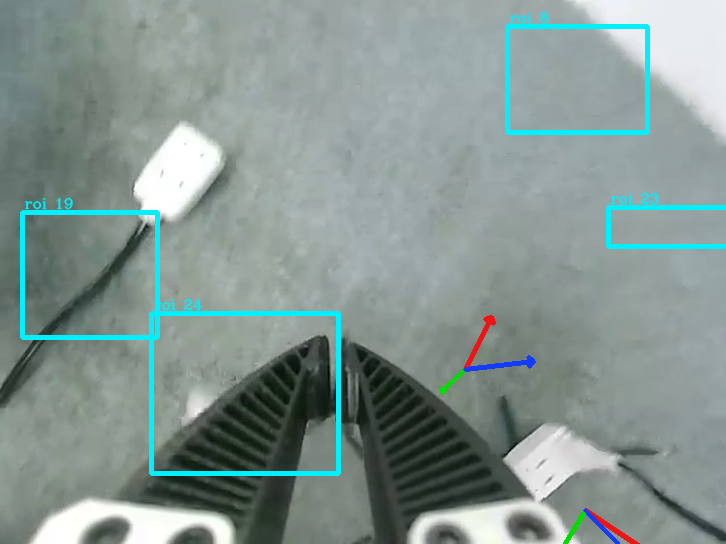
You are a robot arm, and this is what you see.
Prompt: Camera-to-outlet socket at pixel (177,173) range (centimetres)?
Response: 29.2

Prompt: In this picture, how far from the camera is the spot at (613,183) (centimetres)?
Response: 40.3

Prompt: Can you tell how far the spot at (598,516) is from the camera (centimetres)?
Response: 35.5

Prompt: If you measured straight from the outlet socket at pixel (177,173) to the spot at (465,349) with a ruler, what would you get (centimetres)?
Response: 21.1

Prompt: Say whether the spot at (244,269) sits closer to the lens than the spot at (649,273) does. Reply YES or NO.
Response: YES

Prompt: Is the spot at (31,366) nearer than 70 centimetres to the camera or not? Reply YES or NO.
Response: YES

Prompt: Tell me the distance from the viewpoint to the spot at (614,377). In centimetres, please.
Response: 37.3

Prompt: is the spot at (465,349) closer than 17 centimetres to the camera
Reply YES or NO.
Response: NO

